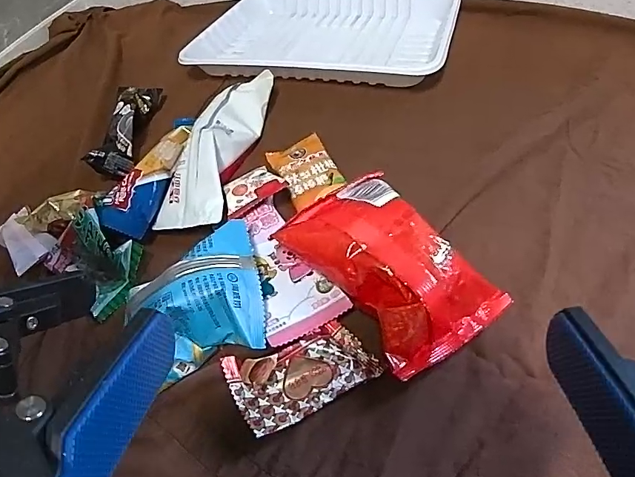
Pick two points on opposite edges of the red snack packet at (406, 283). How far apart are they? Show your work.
Real size ≈ 10.7 cm
Opposite edges: (328, 195), (461, 346)
Size in pixels = sqrt((461 - 328)^2 + (346 - 195)^2) = 201 px
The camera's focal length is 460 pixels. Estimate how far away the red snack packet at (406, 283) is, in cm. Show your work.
Depth = focal length * real size / size in pixels = 460 * 10.7 / 201 = 24.5 cm
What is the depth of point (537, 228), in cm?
27.9
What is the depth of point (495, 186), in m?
0.310
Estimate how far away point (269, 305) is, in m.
0.239
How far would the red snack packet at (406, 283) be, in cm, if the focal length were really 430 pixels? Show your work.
Depth = focal length * real size / size in pixels = 430 * 10.7 / 201 = 22.9 cm
